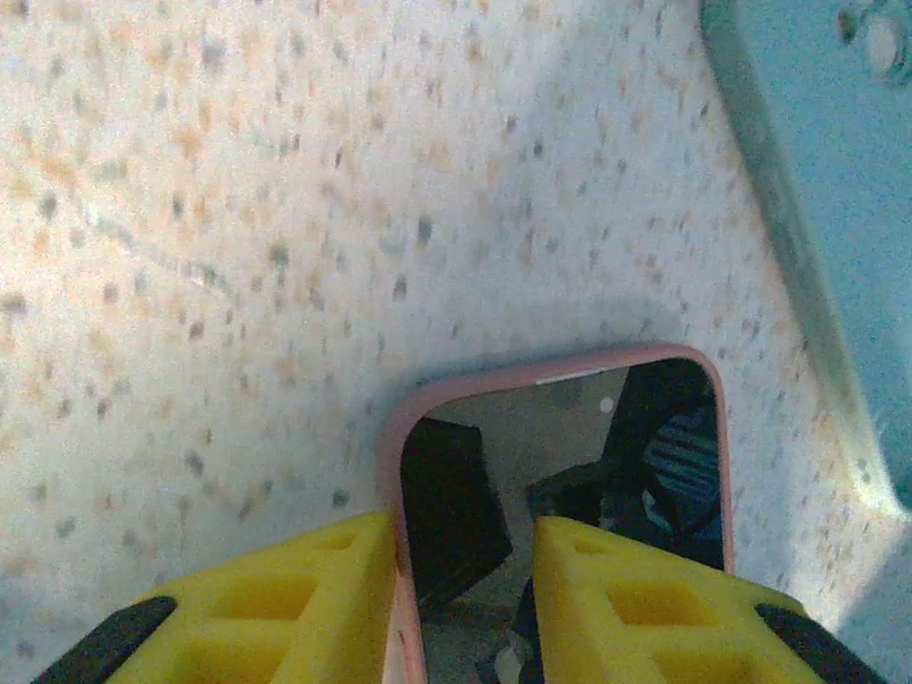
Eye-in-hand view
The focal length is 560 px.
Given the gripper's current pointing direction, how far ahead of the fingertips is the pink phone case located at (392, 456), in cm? About 0.9 cm, forward only.
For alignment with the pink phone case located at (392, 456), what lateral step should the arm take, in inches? Maybe 0.5 in to the left.
